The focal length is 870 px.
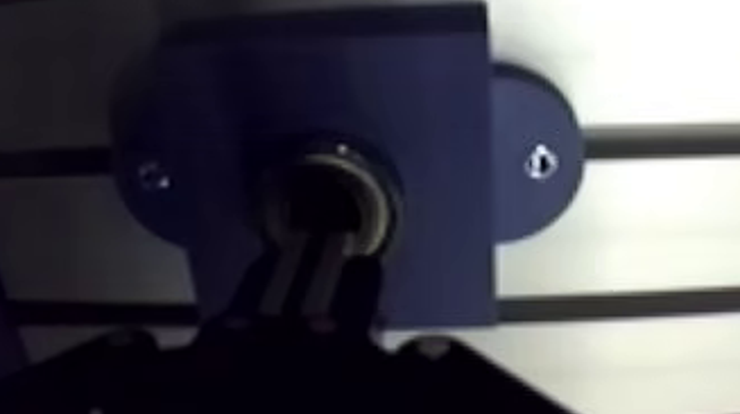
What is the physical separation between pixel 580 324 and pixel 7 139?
0.169 metres

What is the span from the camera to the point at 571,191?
20.6cm

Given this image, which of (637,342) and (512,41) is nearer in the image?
(512,41)

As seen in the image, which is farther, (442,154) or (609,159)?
(609,159)

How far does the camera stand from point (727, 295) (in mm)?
234

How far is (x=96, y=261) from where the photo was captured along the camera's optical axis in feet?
0.798

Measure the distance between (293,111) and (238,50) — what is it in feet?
0.059

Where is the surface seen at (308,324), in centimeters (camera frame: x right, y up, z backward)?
(-1.0, -1.9, -13.7)

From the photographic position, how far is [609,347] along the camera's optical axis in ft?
0.788

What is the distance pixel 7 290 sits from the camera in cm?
25.3

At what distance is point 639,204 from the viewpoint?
0.713 ft

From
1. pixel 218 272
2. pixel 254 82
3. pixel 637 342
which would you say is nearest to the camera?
pixel 254 82

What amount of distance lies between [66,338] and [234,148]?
109mm

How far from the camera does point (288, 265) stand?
6.47 inches

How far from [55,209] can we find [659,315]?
0.571 ft

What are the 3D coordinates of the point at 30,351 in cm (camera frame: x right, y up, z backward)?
(-11.1, -4.7, -26.5)

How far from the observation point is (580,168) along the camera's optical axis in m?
0.203

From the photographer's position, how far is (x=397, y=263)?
0.202 m

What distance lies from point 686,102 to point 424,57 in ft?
0.231

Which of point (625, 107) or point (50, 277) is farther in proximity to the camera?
point (50, 277)

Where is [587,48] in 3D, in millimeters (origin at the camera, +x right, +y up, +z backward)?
(51, 38, -199)

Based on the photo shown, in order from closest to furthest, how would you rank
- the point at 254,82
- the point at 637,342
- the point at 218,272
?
the point at 254,82, the point at 218,272, the point at 637,342
